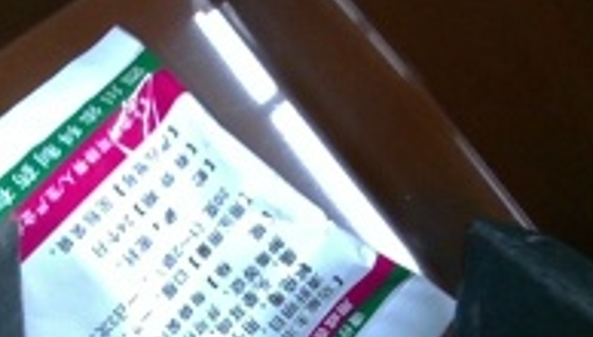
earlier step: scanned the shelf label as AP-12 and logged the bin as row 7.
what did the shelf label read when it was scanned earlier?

the shelf label read AP-12.

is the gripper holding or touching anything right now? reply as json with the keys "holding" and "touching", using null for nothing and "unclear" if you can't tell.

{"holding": null, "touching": "unclear"}

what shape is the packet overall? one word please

rectangular

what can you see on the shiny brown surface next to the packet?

there's a bright white streak of reflected light on it, split by a small gap.

30 centimeters — is the spot at (178,121) closer than that to the camera?

yes

What's the range from the camera to the spot at (194,7)?

Roughly 12.9 centimeters.

